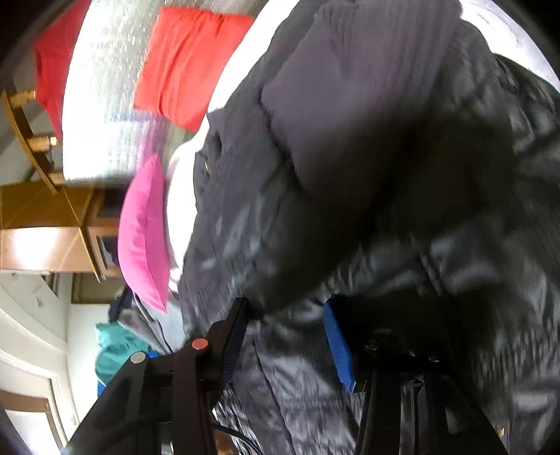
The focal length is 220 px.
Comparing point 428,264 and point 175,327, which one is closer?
point 428,264

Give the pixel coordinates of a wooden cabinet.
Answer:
(46, 228)

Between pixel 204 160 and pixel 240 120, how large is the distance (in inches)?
6.13

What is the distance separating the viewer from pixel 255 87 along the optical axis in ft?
0.531

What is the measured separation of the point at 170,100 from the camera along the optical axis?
0.467 meters

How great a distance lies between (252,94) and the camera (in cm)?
16.6

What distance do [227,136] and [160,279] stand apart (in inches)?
16.96

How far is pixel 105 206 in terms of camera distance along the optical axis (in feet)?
2.343

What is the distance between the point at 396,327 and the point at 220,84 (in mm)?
495

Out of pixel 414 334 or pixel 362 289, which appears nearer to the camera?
pixel 414 334

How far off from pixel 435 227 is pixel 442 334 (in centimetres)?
4.8

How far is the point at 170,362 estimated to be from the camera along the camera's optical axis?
0.069 m

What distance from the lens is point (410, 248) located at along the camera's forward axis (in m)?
0.087

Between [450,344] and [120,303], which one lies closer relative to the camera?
[450,344]

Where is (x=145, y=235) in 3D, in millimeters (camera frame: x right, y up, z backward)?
(-325, 26, -429)

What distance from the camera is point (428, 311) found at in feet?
0.256

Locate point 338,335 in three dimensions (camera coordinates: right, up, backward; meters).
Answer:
(0.023, -0.038, -0.085)

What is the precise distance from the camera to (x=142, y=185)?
0.396 meters
